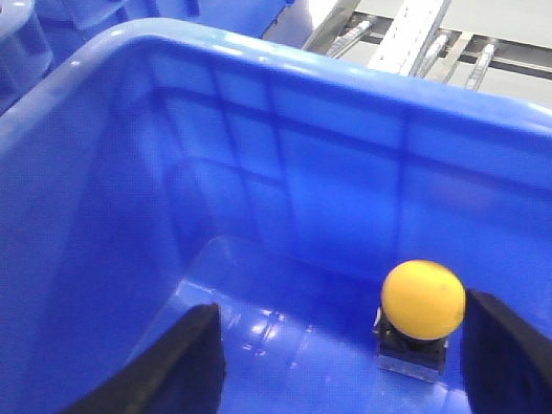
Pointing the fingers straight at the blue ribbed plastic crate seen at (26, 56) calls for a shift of 15.5cm left and 4.5cm up.
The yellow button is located 12.7cm from the end effector's fingertips.
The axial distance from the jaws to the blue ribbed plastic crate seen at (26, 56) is 16.5cm.
